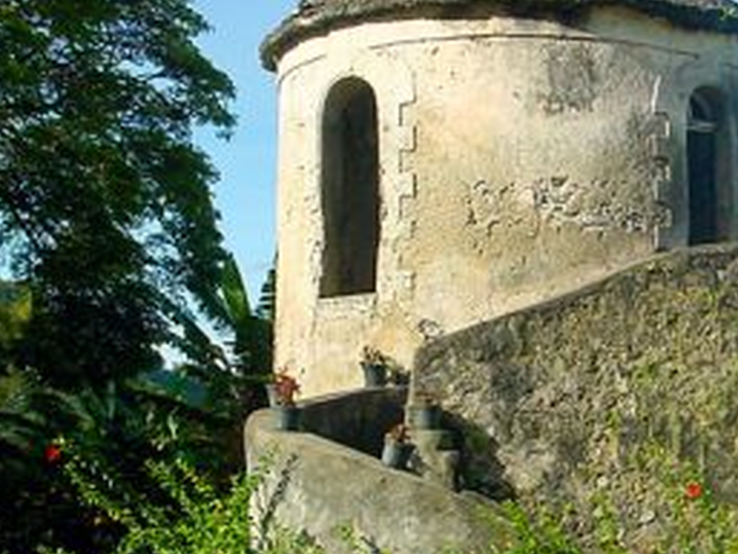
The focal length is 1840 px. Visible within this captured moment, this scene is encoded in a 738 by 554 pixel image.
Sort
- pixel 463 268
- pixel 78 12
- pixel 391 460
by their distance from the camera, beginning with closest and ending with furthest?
pixel 391 460 < pixel 463 268 < pixel 78 12

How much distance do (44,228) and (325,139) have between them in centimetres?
507

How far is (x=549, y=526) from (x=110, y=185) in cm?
958

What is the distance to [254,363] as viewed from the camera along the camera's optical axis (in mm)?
21099

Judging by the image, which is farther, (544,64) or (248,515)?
(544,64)

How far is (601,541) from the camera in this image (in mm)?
13141

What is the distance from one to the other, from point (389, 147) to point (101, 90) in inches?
203

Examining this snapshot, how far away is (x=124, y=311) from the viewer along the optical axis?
21223mm

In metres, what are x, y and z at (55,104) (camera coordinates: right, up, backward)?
(-3.39, 1.87, -20.17)

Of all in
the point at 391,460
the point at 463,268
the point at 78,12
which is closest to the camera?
the point at 391,460

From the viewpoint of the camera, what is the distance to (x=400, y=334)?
16109 mm

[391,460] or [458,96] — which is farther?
[458,96]

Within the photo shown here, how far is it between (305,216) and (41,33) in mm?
4214

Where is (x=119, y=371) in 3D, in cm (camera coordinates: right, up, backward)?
(-285, -108, -2122)

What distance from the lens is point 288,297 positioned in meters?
17.4

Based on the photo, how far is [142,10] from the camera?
2093 cm

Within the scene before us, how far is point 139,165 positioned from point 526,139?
616 cm

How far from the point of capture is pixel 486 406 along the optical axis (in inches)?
549

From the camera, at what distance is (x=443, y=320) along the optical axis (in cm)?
1593

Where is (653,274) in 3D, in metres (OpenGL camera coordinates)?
(2.21, 0.02, -14.20)

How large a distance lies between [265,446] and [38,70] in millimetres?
7908

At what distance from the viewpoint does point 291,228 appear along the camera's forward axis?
17407 millimetres

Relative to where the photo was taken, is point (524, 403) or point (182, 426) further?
point (182, 426)
